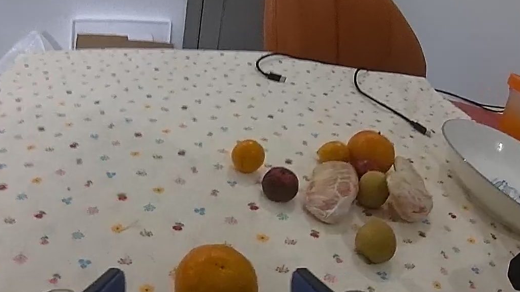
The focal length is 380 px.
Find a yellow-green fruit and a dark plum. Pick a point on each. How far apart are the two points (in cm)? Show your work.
Yellow-green fruit: pixel (375, 239), depth ≈ 21.7 cm
Dark plum: pixel (280, 183), depth ≈ 26.0 cm
Gap in the image plane ≈ 6.4 cm
Depth gap = 26.0 − 21.7 = 4.3 cm
Distance = √(gap in the image plane² + depth gap²) = √(6.4² + 4.3²) = 7.7 cm
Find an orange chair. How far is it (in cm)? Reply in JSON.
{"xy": [335, 18], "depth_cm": 72.7}
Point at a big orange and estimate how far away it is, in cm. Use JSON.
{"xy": [214, 286], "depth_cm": 16.2}
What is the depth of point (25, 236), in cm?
20.7
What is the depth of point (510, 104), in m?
0.450
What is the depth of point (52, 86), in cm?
39.2
